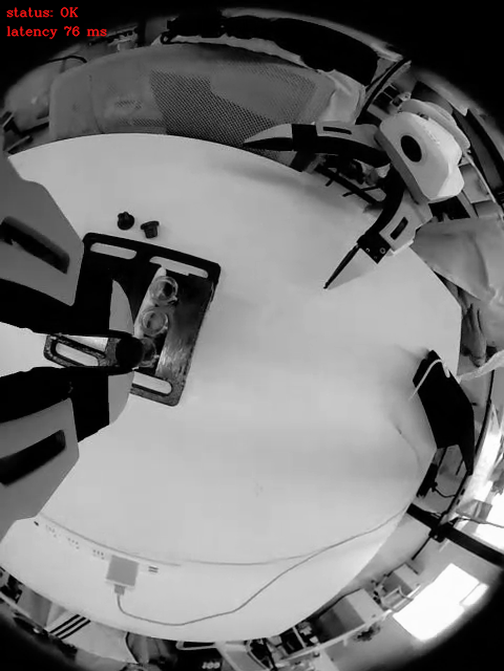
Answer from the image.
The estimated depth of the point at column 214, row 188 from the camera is 199 mm.
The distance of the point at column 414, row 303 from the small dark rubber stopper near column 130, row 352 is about 373 mm.
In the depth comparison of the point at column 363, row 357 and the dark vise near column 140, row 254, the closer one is the dark vise near column 140, row 254.
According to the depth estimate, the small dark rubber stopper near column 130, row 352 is 114 mm from the camera.
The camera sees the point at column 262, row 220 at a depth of 210 mm.
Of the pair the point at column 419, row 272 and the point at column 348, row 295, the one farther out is the point at column 419, row 272.
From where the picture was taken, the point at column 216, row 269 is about 195 mm away.
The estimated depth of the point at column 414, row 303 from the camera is 260 mm.
